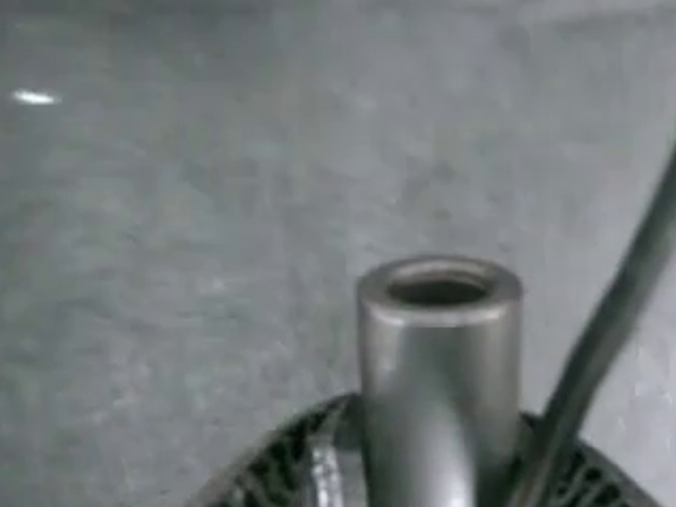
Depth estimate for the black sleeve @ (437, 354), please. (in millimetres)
approx. 105 millimetres
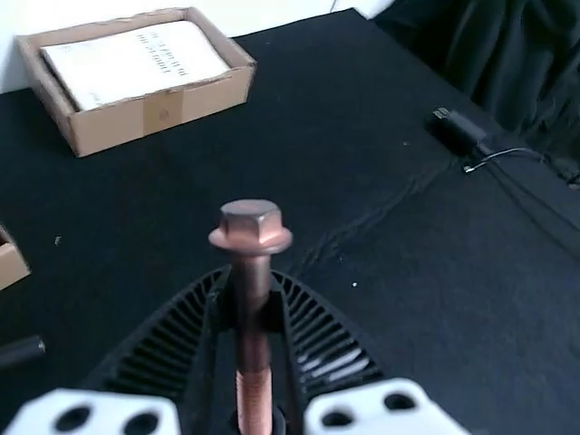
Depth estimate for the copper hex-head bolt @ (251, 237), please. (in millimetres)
approx. 107 millimetres
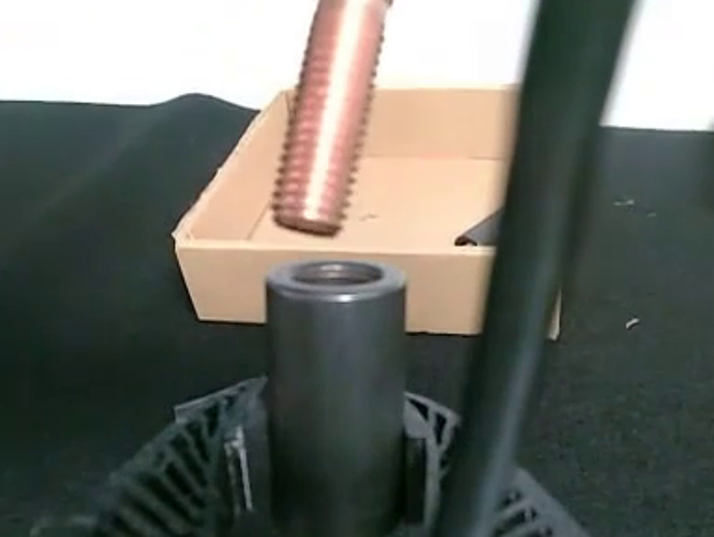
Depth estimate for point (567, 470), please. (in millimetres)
approx. 262 millimetres
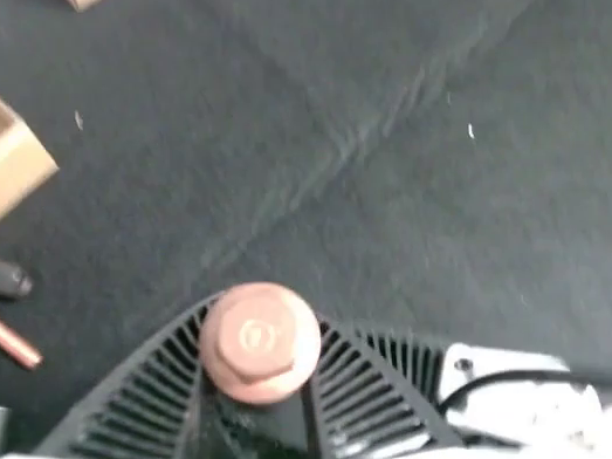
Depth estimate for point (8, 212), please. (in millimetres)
approx. 279 millimetres
